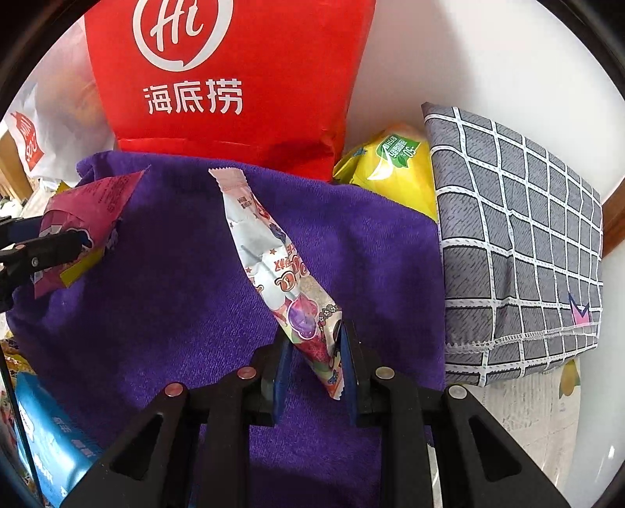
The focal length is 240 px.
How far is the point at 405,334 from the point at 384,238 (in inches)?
2.54

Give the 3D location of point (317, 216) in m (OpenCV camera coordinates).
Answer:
(0.000, -0.035, 0.166)

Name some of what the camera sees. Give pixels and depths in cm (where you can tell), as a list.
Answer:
- long white snack sachet (270,254): 9.3 cm
- yellow-green snack bag (391,168): 16.7 cm
- blue box (51,434)

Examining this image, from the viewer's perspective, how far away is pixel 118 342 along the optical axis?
116 mm

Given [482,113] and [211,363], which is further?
[482,113]

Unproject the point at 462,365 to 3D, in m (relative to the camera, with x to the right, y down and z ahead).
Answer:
(0.089, 0.061, 0.119)

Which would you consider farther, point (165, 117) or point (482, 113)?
point (482, 113)

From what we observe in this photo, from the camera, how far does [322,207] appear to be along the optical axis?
0.538 ft

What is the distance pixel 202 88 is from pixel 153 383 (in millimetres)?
192

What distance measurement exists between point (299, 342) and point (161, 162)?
0.622ft

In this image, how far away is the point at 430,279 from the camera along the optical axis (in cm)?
13.8

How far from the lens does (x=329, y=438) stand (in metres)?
0.110

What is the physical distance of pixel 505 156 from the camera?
0.156 m

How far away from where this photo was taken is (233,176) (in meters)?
0.089

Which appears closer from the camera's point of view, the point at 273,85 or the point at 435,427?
the point at 435,427

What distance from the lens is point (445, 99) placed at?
17.1 centimetres

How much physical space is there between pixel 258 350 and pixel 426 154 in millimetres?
191

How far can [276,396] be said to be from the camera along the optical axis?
0.072m
